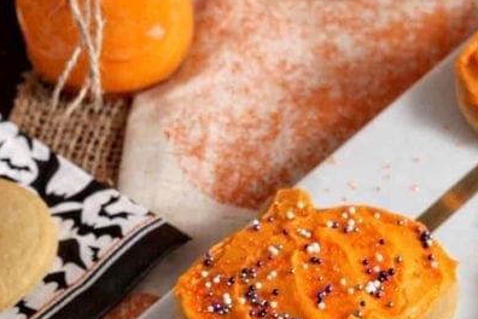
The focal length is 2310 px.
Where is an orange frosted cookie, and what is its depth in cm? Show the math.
Pixel: (316, 294)
Edge pixels: (181, 311), (455, 273)
Size in the image = √((455 - 181)² + (311 - 273)²) = 277 px
Physical size ≈ 8.5 cm
Distance = focal length · physical size / size in the image = 2310 · 8.5 / 277 = 70.9 cm
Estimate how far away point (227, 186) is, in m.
0.797
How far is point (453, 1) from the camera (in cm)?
85.2
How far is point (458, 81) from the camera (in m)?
0.778
